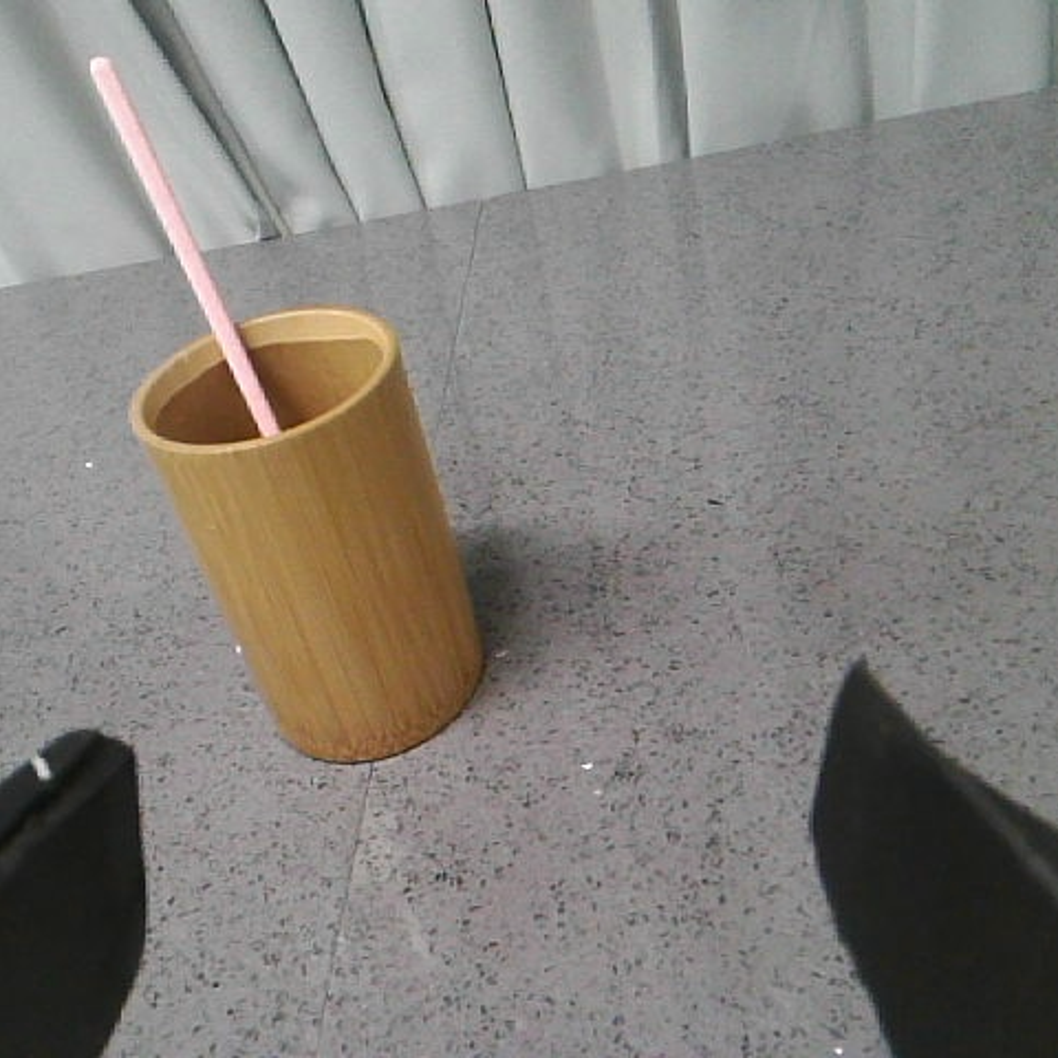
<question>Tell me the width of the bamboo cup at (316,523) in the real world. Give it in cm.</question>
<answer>It's about 7.5 cm across.</answer>
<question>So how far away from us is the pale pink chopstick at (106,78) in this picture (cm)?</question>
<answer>Somewhere near 31.4 cm.</answer>
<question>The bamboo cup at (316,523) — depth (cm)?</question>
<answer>Maybe 30.8 cm.</answer>
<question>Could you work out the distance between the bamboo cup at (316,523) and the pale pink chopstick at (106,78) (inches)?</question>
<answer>It comes to 5.6 in.</answer>
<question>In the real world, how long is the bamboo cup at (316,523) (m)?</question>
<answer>My estimate is 0.151 m.</answer>
